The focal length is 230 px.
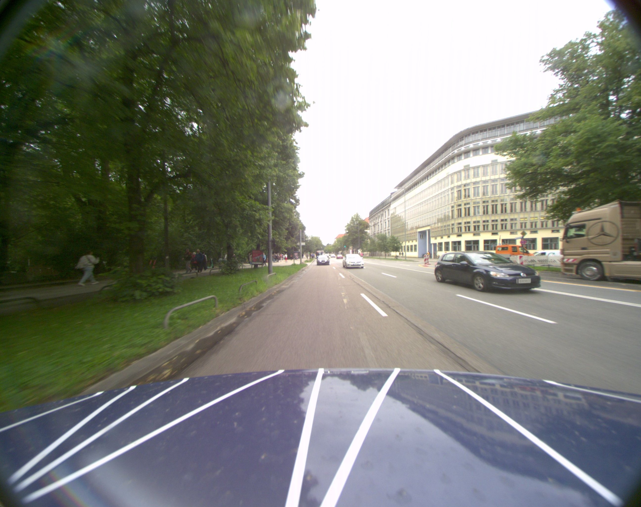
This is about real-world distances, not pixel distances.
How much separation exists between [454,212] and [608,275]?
119ft

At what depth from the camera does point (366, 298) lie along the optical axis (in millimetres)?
8266

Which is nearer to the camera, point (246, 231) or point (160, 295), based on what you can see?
point (160, 295)

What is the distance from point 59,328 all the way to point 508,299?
1207 centimetres

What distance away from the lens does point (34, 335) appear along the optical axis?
438 centimetres

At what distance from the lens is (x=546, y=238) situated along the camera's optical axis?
3558cm

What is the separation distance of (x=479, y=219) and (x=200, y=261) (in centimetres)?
4389

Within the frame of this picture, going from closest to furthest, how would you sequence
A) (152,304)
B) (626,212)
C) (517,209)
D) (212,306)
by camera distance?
1. (212,306)
2. (152,304)
3. (626,212)
4. (517,209)

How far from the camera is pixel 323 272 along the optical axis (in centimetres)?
2045

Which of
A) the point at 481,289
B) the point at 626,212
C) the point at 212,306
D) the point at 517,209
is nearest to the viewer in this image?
the point at 212,306

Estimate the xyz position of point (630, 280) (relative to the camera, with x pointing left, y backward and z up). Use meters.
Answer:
(-13.46, -9.80, -1.07)

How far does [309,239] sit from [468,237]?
105 feet

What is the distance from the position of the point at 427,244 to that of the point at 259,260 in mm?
51001

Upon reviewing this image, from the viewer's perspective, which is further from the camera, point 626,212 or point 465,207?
point 465,207

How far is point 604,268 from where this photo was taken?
10.8m

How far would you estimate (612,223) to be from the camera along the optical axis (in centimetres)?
1042

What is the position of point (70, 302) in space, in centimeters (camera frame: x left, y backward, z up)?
(834, -747, -153)

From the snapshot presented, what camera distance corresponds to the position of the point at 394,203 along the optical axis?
7814 centimetres

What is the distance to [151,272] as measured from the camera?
25.0 ft

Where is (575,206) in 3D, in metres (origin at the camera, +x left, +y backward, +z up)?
(-18.15, -16.12, 3.57)

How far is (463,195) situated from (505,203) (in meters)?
6.41

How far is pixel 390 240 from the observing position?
52.0 m

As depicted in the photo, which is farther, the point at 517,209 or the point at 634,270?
the point at 517,209
